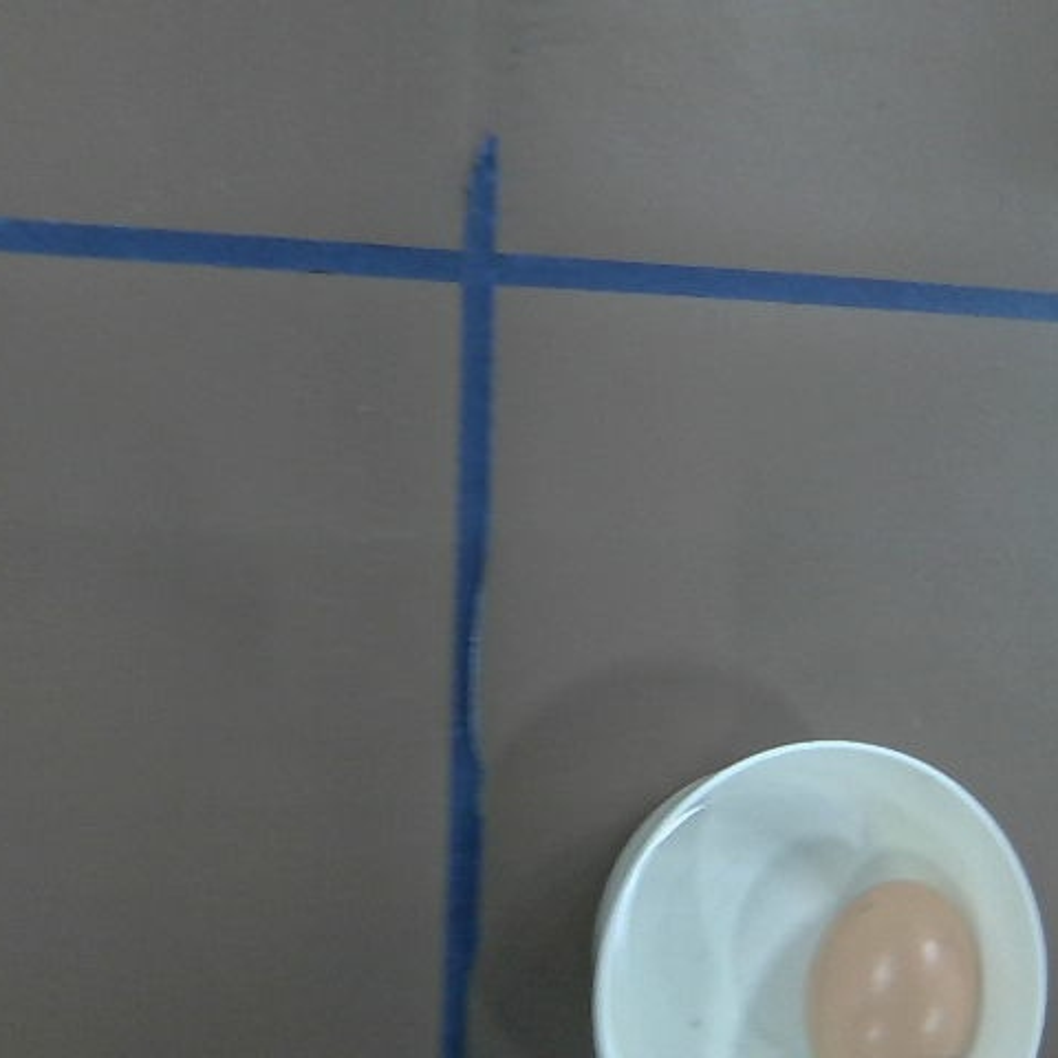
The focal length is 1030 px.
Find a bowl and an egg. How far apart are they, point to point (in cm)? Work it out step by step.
Bowl: pixel (726, 887), depth ≈ 29.4 cm
Egg: pixel (898, 979), depth ≈ 28.8 cm
Offset in the image plane ≈ 5.3 cm
Depth offset = 29.4 - 28.8 = 0.6 cm
Straight-line distance = sqrt(offset in the image plane^2 + depth offset^2) = sqrt(5.3^2 + 0.6^2) = 5.3 cm
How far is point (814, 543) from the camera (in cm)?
31.9
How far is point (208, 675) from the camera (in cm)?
28.0
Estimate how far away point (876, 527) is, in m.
0.32
